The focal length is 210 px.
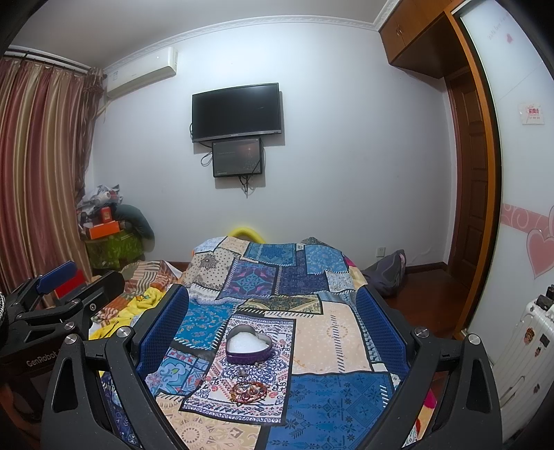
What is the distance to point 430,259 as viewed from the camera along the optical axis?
1742 millimetres

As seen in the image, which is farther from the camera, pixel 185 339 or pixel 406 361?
pixel 185 339

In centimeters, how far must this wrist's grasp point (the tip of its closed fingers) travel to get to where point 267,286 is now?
69.7

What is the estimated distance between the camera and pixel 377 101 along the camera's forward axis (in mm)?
1433

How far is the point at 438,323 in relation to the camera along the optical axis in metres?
1.04

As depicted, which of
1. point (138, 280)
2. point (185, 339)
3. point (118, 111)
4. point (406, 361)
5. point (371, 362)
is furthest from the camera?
point (118, 111)

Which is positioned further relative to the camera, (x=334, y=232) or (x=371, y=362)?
(x=334, y=232)

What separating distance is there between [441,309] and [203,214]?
213.8cm

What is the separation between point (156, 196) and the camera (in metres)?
1.77

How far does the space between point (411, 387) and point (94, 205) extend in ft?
7.25

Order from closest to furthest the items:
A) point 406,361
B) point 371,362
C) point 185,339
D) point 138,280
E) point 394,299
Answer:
point 406,361 → point 371,362 → point 185,339 → point 138,280 → point 394,299

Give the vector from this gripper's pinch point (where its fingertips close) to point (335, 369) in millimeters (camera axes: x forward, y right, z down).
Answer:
(213, 129, 241)

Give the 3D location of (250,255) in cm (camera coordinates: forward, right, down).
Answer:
(105.1, -9.7, 13.0)

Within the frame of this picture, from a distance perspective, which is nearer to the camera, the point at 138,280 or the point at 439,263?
the point at 138,280

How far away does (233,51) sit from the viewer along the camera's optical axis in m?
1.41

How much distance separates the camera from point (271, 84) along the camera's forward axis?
55.57 inches

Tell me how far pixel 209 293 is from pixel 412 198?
181.6 centimetres

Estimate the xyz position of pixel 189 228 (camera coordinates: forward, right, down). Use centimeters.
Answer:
(181.5, -71.7, 0.0)

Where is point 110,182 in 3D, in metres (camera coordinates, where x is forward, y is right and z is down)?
(1.767, -1.676, -0.490)

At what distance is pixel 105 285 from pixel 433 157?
89.07 inches

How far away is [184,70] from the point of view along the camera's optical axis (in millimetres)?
1470

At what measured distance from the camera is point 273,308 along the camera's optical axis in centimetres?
57.7

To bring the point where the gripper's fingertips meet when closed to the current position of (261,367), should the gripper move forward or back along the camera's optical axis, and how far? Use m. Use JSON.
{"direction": "forward", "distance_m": 0.234}

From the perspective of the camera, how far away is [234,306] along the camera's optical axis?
598mm

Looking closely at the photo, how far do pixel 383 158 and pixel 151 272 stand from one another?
1940 millimetres

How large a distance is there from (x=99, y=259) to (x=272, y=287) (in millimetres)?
1663

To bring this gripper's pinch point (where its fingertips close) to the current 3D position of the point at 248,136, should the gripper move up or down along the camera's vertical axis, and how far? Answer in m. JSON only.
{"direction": "up", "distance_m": 0.758}
